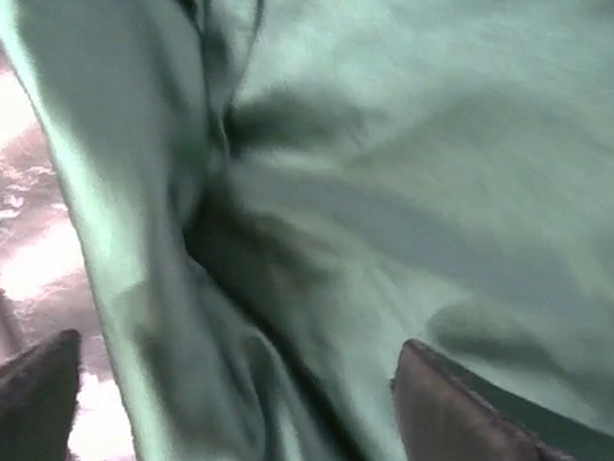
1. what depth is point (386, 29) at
Roughly 6.2 inches from the viewpoint.
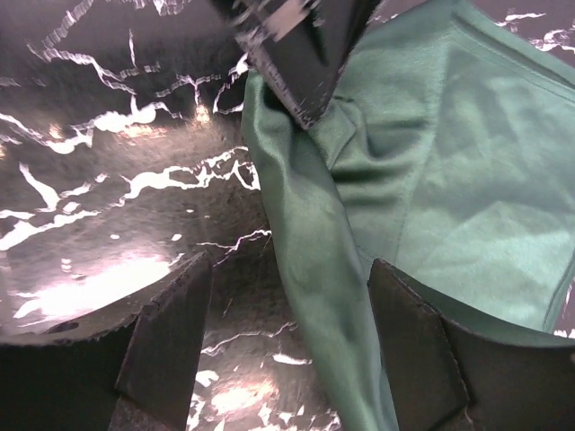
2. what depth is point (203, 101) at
Roughly 7.1 inches from the viewpoint.
